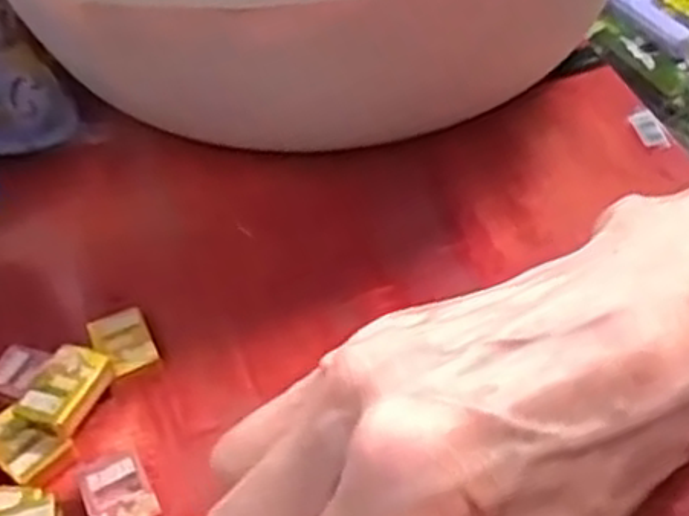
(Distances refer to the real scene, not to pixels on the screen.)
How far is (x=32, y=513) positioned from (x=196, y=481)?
0.138 ft

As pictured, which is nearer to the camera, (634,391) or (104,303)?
(634,391)

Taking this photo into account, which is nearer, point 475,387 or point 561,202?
point 475,387

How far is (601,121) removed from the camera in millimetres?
373

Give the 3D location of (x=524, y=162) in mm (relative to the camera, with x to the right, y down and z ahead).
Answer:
(69, -36, 361)

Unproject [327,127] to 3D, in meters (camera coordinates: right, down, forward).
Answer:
(-0.006, -0.047, 0.342)

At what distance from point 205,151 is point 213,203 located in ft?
0.082

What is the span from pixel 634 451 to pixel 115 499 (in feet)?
0.471

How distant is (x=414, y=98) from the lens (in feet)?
1.085

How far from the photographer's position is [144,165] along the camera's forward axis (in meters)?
0.374

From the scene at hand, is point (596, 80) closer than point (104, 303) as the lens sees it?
No

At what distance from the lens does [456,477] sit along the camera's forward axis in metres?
0.184

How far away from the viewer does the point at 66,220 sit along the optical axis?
14.43 inches

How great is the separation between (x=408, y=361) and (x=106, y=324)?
143 mm

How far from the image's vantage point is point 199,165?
14.58 inches

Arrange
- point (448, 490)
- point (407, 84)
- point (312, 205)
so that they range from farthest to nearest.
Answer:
point (312, 205) → point (407, 84) → point (448, 490)

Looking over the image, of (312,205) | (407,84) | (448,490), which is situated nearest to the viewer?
(448,490)

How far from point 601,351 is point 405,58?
5.29 inches

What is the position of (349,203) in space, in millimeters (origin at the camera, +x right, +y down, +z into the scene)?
(2, -20, 354)

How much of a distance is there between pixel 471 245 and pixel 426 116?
2.05 inches

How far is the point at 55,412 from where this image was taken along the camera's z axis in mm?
287

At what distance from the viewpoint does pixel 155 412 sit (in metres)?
0.303

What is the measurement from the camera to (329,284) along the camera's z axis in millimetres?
330
